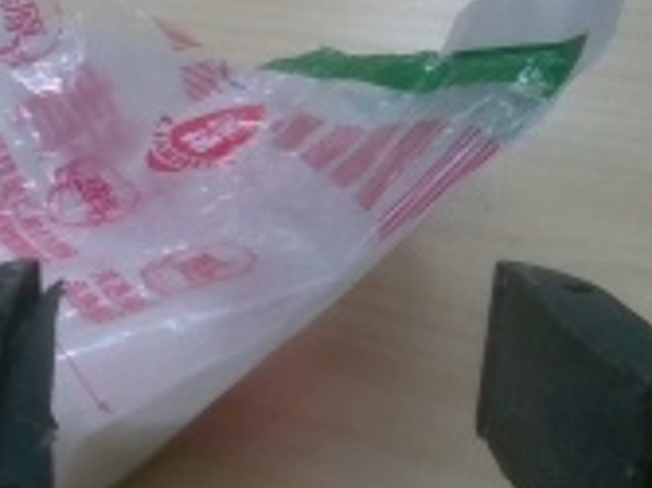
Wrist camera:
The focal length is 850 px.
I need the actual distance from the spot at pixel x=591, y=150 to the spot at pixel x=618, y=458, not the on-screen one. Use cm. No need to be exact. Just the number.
15
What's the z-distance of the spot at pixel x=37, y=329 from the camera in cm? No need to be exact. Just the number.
9
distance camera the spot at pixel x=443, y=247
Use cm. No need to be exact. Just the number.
20
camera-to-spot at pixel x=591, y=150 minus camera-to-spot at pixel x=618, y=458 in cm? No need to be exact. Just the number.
14
